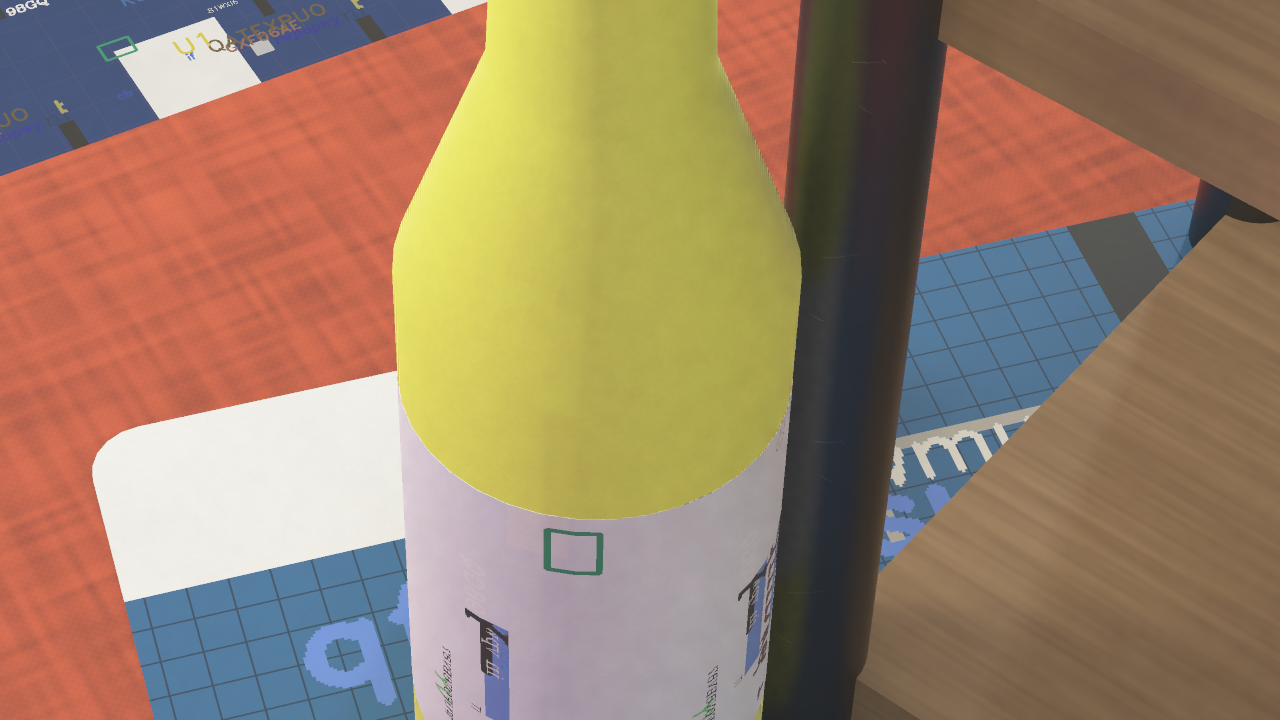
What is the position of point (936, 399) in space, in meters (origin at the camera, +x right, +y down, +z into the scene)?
(0.060, 0.008, 0.619)

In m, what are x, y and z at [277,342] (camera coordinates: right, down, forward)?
(-0.074, -0.004, 0.625)

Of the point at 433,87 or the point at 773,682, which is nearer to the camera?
the point at 773,682

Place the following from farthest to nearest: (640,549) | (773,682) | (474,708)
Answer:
1. (773,682)
2. (474,708)
3. (640,549)

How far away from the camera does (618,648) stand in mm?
471

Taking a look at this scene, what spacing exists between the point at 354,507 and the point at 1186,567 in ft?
0.522

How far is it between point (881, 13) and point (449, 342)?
3.00 inches

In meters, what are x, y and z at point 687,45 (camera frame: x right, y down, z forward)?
(0.006, -0.041, 0.405)

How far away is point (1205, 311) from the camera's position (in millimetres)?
615

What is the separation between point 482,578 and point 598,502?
0.099 feet

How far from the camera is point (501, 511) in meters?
0.451

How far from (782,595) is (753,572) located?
0.054 metres

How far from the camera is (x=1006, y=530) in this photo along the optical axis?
0.576 meters

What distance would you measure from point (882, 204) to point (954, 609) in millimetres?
127

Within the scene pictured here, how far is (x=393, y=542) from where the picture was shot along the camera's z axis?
0.591 m

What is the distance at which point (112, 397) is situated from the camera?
61.4 centimetres

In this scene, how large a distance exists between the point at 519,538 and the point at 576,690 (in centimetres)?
3.6

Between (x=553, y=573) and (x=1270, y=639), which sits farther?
(x=1270, y=639)

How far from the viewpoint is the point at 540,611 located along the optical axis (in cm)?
46.5

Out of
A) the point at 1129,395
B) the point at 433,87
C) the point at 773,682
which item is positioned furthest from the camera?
the point at 433,87

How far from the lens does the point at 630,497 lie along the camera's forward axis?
1.459 feet

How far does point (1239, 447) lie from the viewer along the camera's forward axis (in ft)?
1.940

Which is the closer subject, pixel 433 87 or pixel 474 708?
pixel 474 708
